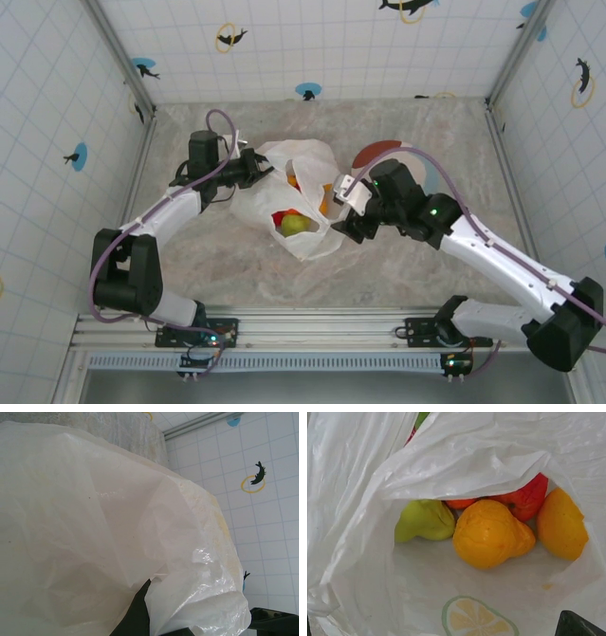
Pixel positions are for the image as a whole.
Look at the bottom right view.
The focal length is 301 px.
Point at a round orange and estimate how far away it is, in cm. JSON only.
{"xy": [561, 525], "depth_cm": 28.0}
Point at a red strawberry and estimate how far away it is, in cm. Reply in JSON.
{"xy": [528, 497], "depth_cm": 29.3}
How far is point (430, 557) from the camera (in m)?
0.314
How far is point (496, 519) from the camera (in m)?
0.269
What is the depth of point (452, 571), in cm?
31.1
